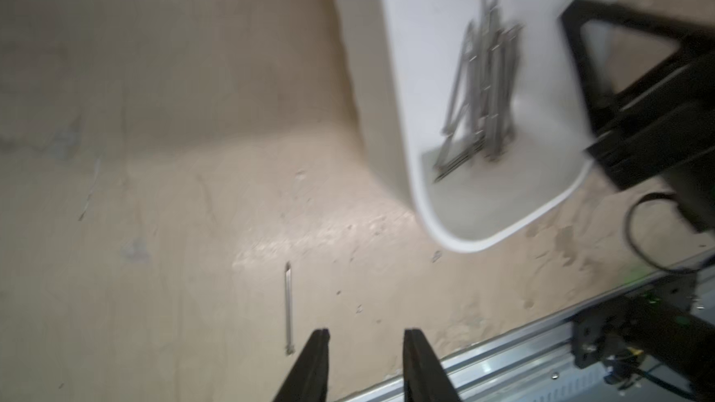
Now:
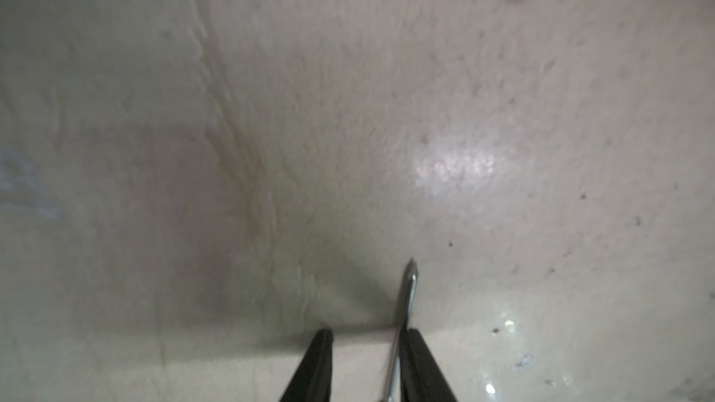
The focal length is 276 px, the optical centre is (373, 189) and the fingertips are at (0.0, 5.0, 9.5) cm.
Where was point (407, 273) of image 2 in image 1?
[287, 271]
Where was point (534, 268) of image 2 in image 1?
[343, 260]
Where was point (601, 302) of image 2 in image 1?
[382, 271]
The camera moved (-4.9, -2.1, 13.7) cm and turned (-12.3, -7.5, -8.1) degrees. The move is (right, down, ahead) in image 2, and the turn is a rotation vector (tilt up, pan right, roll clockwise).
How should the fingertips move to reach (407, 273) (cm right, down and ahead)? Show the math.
In image 1: (287, 271)
Lens distortion: small
With the camera's turn undone = (287, 271) rotated by (12.3, 7.5, 8.1) degrees = (322, 199)
Disparity in x = 322 - 407 = -85 px
Pixels from centre = 322 - 373 = -51 px
Depth = (focal length * move right - pixels from centre * move ahead) / disparity = (276 * (-4.9) - (-51) * 13.7) / (-85) = (-1352.4 - (-698.7)) / (-85) = -653.7 / (-85) = 7.7 cm
Right of the camera = (x - centre x) * depth / focal length = (407 - 373) * 7.7 / 276 = 0.9 cm
Down from the camera = (y - centre y) * depth / focal length = (273 - 189) * 7.7 / 276 = 2.3 cm
From the fingertips = (right, down, depth) - fingertips = (0.9, 2.3, 7.7) - (0.0, 5.0, 9.5) = (0.9, -2.7, -1.8) cm
Between the fingers? no
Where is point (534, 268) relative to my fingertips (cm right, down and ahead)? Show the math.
In image 1: (343, 260)
Lens distortion: small
With the camera's turn undone = (343, 260) rotated by (12.3, 7.5, 8.1) degrees = (374, 197)
Disparity in x = 374 - 534 = -160 px
Pixels from centre = 374 - 373 = 1 px
Depth = (focal length * move right - pixels from centre * move ahead) / disparity = (276 * (-4.9) - 1 * 13.7) / (-160) = (-1352.4 - 13.7) / (-160) = -1366.1 / (-160) = 8.5 cm
Right of the camera = (x - centre x) * depth / focal length = (534 - 373) * 8.5 / 276 = 5.0 cm
Down from the camera = (y - centre y) * depth / focal length = (268 - 189) * 8.5 / 276 = 2.4 cm
From the fingertips = (right, down, depth) - fingertips = (5.0, 2.4, 8.5) - (0.0, 5.0, 9.5) = (5.0, -2.6, -1.0) cm
Between the fingers? no
